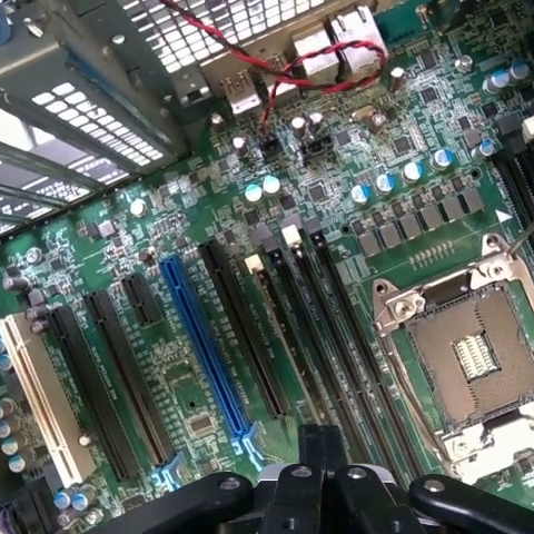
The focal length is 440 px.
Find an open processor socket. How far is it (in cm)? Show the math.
Location: (473, 356)
Endpoints: (442, 276), (518, 455)
Size in the image = √((518 - 442)² + (455 - 276)²) = 194 px
Real size ≈ 8.8 cm
Distance = focal length · real size / size in the image = 440 · 8.8 / 194 = 20.0 cm
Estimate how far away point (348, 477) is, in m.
0.098
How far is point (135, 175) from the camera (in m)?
0.212
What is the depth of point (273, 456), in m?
0.215
